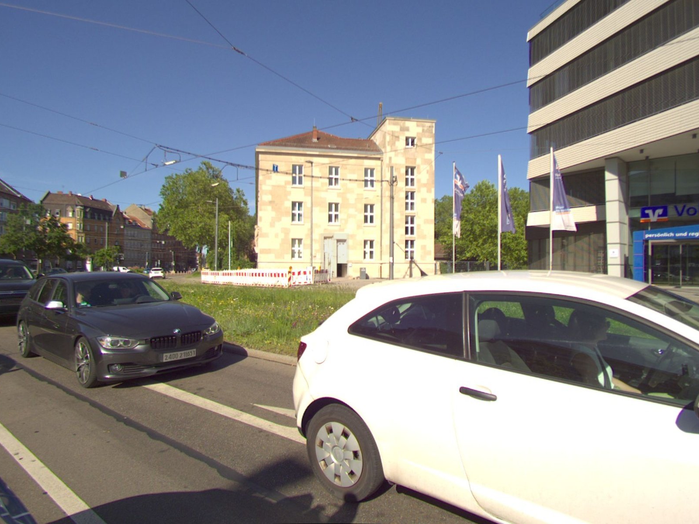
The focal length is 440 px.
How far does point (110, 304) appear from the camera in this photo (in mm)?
7158

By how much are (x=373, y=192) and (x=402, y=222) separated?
4.18 meters

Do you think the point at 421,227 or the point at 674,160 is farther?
the point at 421,227

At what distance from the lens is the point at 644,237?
2753cm

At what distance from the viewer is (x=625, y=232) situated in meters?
30.0

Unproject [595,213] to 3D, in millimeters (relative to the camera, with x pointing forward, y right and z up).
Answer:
(31810, 17447, 3363)

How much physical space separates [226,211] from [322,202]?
3283cm

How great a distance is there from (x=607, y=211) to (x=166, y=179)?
58337 millimetres

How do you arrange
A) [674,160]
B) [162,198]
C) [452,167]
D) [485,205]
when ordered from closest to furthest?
[452,167] → [674,160] → [162,198] → [485,205]

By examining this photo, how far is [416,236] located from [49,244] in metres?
63.2

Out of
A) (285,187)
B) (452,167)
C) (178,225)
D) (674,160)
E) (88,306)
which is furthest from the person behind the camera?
(178,225)

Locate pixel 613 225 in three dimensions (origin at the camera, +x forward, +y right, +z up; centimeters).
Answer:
(2917, 1713, 233)

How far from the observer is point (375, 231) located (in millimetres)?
43630

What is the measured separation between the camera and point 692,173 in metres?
28.2

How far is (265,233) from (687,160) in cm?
3222

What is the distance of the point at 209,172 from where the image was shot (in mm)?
68920

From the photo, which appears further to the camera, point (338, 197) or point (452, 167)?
point (338, 197)

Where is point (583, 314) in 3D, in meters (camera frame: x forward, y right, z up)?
(2.71, 1.41, -0.31)

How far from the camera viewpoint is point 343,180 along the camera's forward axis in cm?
4296

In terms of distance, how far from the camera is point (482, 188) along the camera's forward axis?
222 ft

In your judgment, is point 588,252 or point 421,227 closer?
point 588,252

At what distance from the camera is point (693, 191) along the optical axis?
28199 mm

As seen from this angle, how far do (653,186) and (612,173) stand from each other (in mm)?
3029
